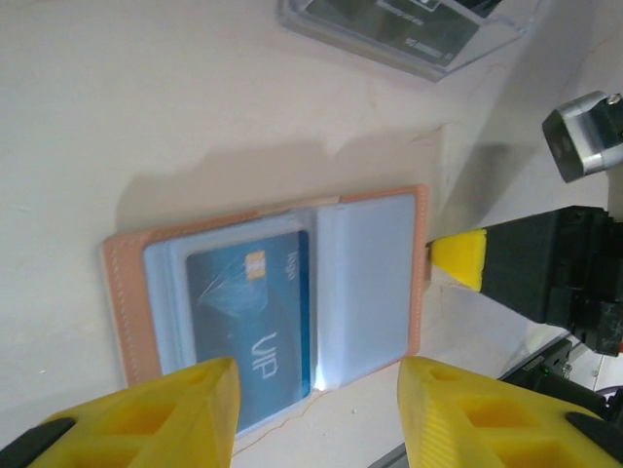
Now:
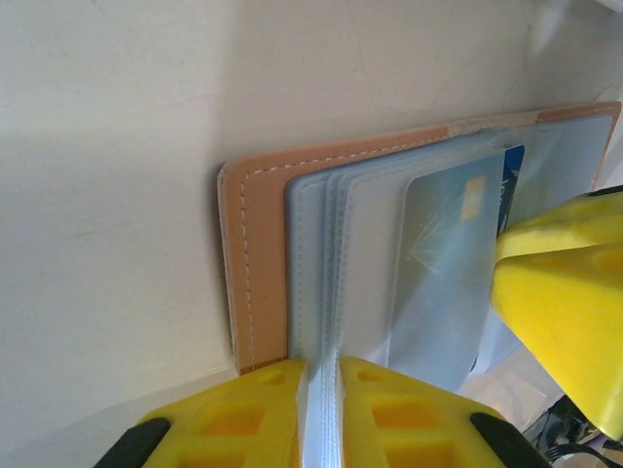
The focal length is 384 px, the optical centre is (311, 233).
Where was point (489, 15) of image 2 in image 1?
[334, 77]
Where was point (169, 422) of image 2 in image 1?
on the gripper
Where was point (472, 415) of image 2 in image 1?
on the gripper
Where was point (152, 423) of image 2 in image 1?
on the gripper
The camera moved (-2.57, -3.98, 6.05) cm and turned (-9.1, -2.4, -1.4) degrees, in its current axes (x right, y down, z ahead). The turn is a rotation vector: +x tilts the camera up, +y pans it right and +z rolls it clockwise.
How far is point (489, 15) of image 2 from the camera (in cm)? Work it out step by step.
In image 1: (334, 77)
Lens distortion: small
With the camera's turn undone = (334, 77) rotated by (9.1, 2.4, 1.4) degrees = (358, 0)
Disparity in x = 358 - 489 = -131 px
Pixels from centre = 358 - 311 = 47 px
Depth = (focal length * move right - pixels from centre * move ahead) / disparity = (384 * (-2.57) - 47 * 6.05) / (-131) = (-986.88 - 284.35) / (-131) = -1271.23 / (-131) = 9.7 cm
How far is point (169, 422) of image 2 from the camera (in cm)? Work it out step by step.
In image 1: it moves with the camera, so can't triangulate
Depth ≈ 6.2 cm
